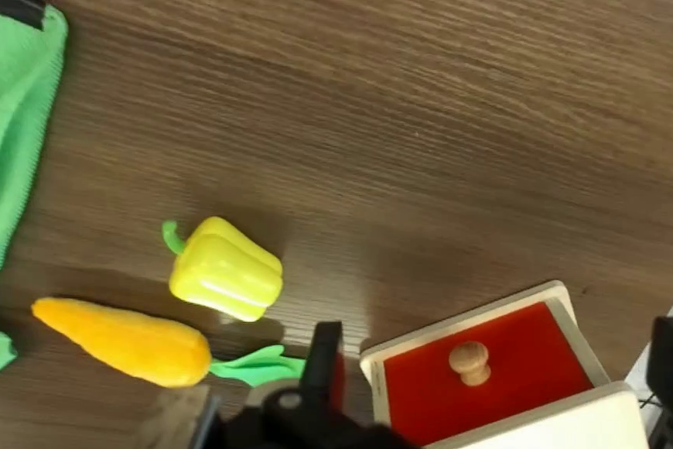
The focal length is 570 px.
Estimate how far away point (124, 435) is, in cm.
41.8
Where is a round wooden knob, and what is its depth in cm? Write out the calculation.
Location: (467, 357)
Endpoints: (467, 342), (471, 385)
Span in the image = √((471 − 467)² + (385 − 342)²) = 43 px
Real span ≈ 2.5 cm
Distance = focal length × real span ÷ span in the image = 570 × 2.5 ÷ 43 = 33.1 cm
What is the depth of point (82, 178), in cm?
31.9
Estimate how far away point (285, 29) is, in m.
0.287
